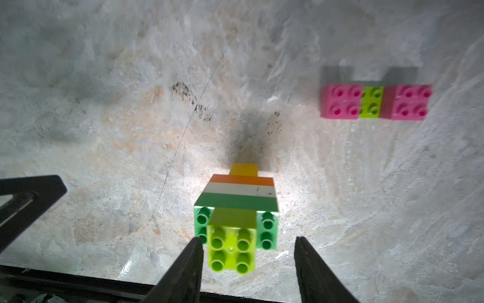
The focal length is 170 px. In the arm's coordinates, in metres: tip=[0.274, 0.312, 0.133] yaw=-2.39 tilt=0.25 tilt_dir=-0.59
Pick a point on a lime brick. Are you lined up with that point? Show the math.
Lime brick: pixel (232, 249)
Spot straight below the gripper: (248, 230)
Error right in the picture ≈ -0.010 m
Error up in the picture ≈ -0.014 m
Picture right, in the arm's axes = (cos(yaw), sin(yaw)) = (cos(-2.39), sin(-2.39)) = (-0.731, -0.683)
Picture up, in the arm's axes = (-sin(yaw), cos(yaw)) = (0.683, -0.731)
Move = error right × picture right + error up × picture up = -0.010 × (-0.731, -0.683) + (-0.014) × (0.683, -0.731) = (-0.002, 0.017) m
New position = tip + move = (0.274, 0.312) + (-0.002, 0.017) = (0.272, 0.329) m
Length of the move = √((-0.002)² + 0.017²) = 0.017 m
Lined up (within 0.02 m)? 0.017 < 0.02, so yes
